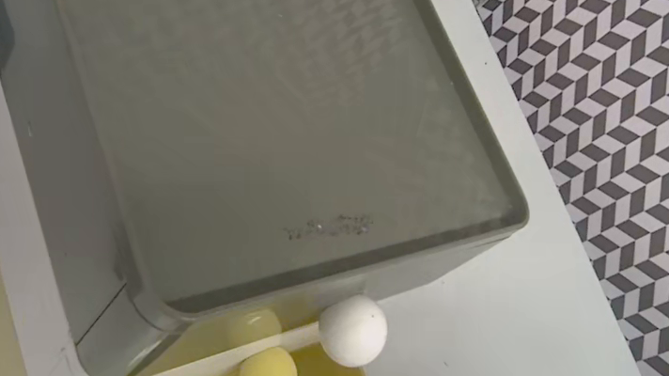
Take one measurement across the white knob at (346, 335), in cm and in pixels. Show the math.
Real size ≈ 3.0 cm
Edge pixels: (322, 348), (385, 316)
Size in the image = √((385 − 322)² + (348 − 316)²) = 71 px
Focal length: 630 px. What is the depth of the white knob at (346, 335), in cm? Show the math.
Distance = focal length × real size / size in the image = 630 × 3.0 / 71 = 26.6 cm
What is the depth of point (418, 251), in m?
0.26
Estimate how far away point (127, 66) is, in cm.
22.1
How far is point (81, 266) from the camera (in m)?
0.22
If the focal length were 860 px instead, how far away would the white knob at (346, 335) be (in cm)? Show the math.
Distance = focal length × real size / size in the image = 860 × 3.0 / 71 = 36.3 cm
